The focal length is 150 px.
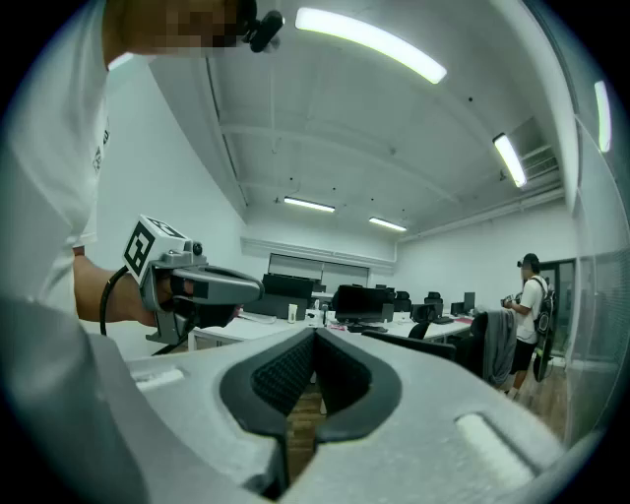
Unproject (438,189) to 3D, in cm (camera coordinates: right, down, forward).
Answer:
(280.8, -148.1, 271.4)

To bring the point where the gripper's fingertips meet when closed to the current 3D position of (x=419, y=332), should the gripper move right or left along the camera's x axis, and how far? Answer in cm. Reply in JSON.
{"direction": "right", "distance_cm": 85.3}

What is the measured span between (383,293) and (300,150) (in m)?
2.978

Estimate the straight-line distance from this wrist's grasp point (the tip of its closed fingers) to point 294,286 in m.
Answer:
1.835

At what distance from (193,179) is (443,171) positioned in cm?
459.3

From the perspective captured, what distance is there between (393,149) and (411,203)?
6.476 ft

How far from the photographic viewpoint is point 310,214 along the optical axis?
4.935m

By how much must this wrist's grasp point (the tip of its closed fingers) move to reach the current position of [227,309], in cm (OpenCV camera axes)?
(-12.6, 3.1, 8.7)

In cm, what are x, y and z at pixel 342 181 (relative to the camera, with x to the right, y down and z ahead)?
(60.9, -176.2, 340.5)

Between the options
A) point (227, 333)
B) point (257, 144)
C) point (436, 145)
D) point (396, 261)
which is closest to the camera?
point (227, 333)

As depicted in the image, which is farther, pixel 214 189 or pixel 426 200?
pixel 426 200

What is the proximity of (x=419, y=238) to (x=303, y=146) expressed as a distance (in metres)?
4.457

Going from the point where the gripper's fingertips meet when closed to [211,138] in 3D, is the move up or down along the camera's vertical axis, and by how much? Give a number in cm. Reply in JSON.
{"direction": "up", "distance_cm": 211.9}

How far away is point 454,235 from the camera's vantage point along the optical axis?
3.222 meters

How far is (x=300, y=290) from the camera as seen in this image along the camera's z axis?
1896 millimetres

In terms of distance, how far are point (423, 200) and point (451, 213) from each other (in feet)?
3.163

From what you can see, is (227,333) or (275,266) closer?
(227,333)

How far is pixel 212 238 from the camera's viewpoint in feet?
8.149

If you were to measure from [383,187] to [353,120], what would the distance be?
184.4 cm

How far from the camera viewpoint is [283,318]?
5.314ft

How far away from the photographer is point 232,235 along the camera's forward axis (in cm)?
351.3

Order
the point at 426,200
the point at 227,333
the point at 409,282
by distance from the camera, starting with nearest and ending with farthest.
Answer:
the point at 227,333
the point at 426,200
the point at 409,282

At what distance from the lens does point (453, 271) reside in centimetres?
312.3

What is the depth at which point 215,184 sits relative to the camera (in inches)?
88.63

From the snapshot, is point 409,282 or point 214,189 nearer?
point 214,189

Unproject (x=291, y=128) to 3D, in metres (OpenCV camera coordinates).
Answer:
(-0.438, -2.157, 2.096)

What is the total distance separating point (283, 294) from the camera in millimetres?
1836
